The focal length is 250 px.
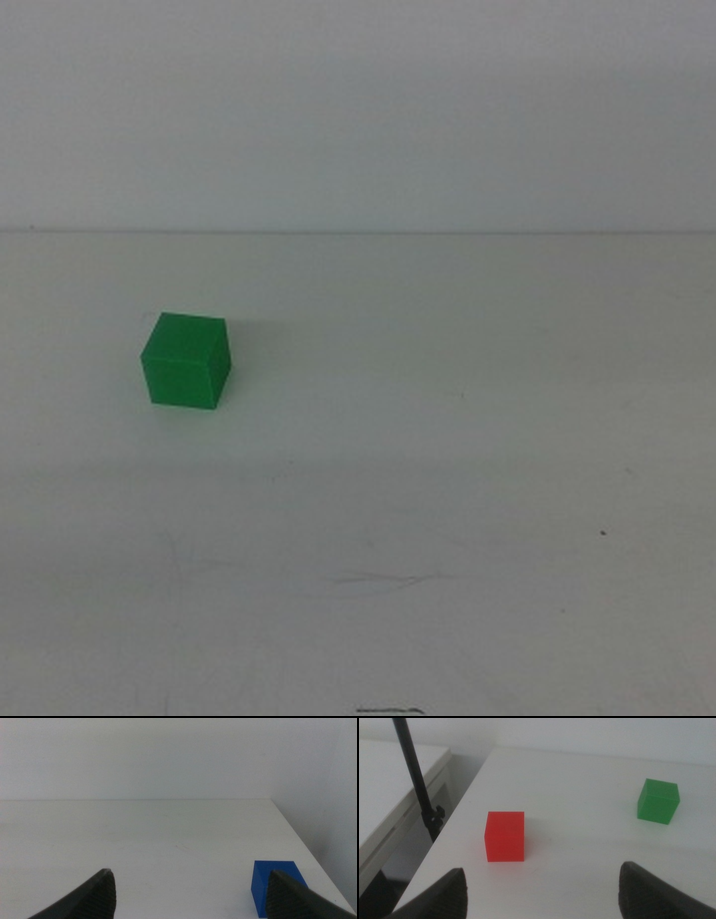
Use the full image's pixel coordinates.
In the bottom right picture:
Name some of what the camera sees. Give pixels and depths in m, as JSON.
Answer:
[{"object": "red cube", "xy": [505, 836], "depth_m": 0.318}, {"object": "green cube", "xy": [658, 801], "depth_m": 0.401}]

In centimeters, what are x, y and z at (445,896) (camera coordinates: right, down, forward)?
(-3.4, 2.9, 9.4)

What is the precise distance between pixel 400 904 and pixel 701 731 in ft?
2.025

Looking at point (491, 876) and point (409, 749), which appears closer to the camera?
point (491, 876)

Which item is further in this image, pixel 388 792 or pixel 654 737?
pixel 654 737

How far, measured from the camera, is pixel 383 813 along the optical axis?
1.358ft

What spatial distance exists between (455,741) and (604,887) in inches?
20.48

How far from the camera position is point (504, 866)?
1.134 ft

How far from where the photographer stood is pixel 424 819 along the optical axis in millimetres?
487

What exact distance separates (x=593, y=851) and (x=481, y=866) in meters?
0.163

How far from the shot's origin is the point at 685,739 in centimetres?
54.0

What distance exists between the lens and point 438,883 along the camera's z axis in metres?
0.099

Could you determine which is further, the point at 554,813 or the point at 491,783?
the point at 491,783

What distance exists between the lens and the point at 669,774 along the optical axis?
550 mm

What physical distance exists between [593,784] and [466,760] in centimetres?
35.3

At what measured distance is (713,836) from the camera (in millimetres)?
400

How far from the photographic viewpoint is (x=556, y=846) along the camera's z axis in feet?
1.236

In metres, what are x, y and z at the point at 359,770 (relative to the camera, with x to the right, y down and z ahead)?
(-0.366, -0.098, 0.519)
